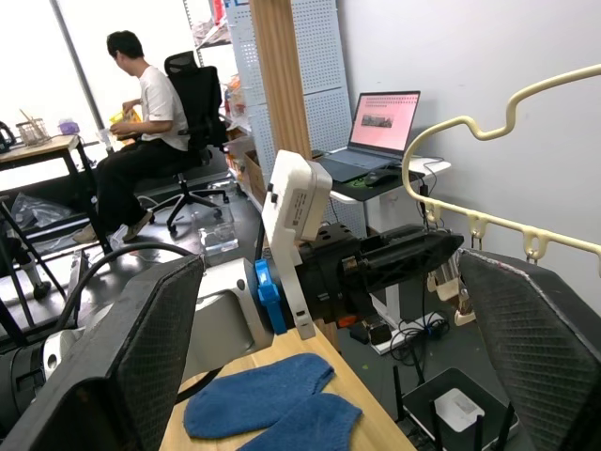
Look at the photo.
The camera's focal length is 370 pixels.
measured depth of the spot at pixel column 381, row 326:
23 centimetres
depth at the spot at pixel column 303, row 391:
42 centimetres
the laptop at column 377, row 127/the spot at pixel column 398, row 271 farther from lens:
the laptop at column 377, row 127
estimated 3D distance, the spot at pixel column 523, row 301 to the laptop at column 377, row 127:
139 centimetres
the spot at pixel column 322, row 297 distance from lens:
23 centimetres
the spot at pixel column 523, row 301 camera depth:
8 centimetres
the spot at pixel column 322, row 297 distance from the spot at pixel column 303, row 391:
24 centimetres
